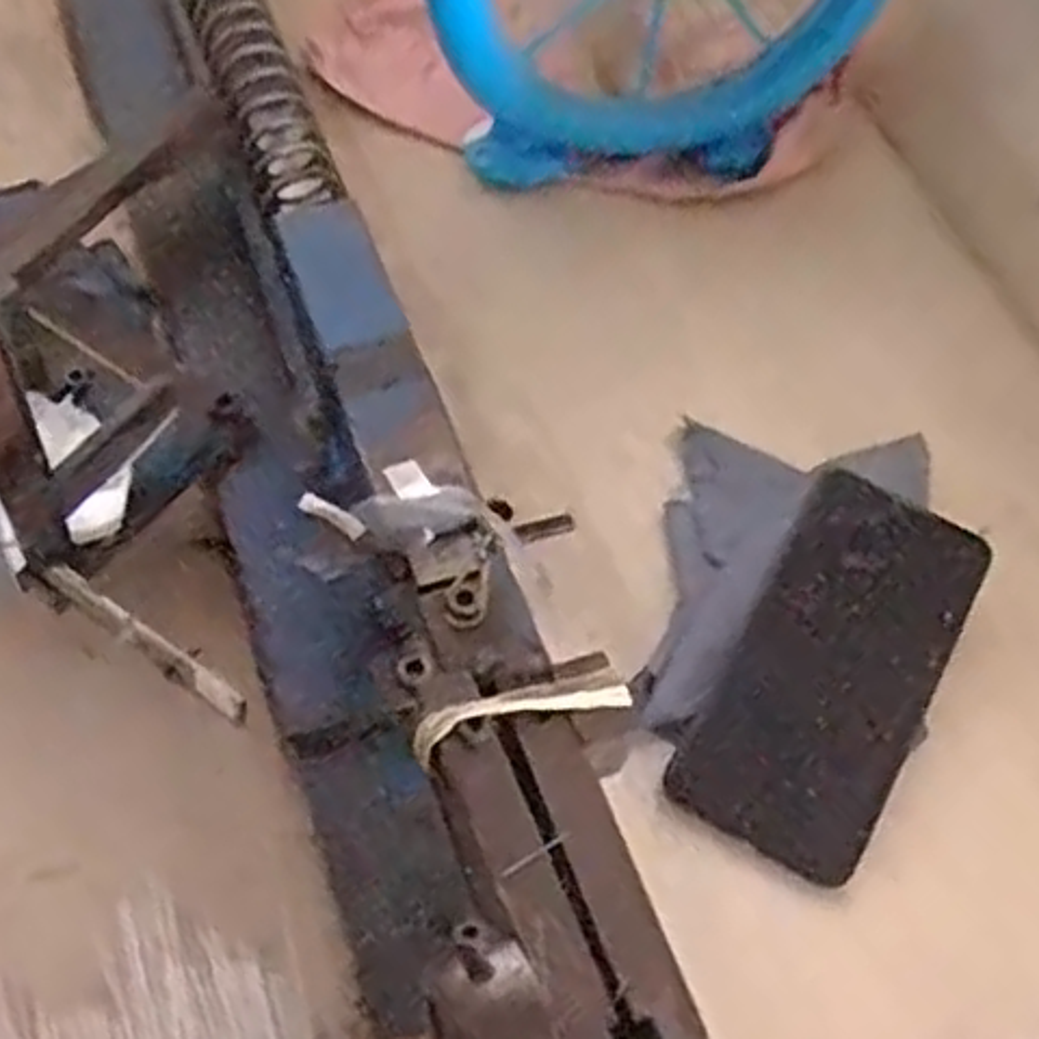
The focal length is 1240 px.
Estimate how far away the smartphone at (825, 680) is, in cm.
49.5
